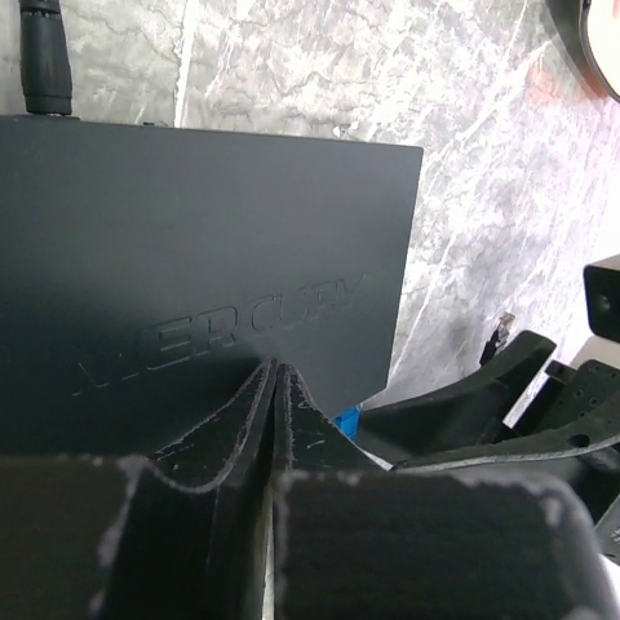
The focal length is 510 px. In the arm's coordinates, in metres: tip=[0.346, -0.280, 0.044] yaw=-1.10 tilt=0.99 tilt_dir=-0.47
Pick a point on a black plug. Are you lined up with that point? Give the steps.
Black plug: at (44, 52)
Going straight down, the gripper lands at: (266, 369)
Gap right in the image ≈ -0.044 m
Gap up in the image ≈ 0.083 m
Image right, in the arm's axes = (cos(yaw), sin(yaw)) = (cos(-1.10), sin(-1.10)) = (0.454, -0.891)
Image up, in the arm's axes = (-sin(yaw), cos(yaw)) = (0.891, 0.454)
Move = gap right · image right + gap up · image up = -0.044 · (0.454, -0.891) + 0.083 · (0.891, 0.454) = (0.054, 0.077) m
New position = tip + move = (0.346, -0.280) + (0.054, 0.077) = (0.400, -0.203) m
Length of the move = √(0.054² + 0.077²) = 0.094 m
Lined up (within 0.02 m)? 0.094 ≥ 0.02, so no
